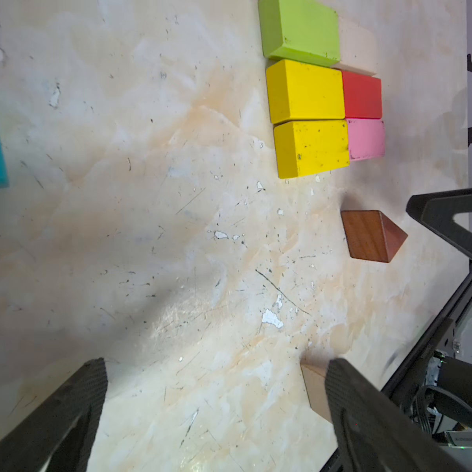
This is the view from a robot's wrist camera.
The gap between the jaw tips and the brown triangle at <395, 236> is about 18 cm.
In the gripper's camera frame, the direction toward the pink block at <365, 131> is up.
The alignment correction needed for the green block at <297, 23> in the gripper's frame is 5 cm right and 12 cm up.
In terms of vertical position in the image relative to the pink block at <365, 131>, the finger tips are further down.
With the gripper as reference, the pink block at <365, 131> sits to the right.
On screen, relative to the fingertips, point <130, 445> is lower.
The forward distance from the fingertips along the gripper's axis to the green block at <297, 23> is 12 cm.
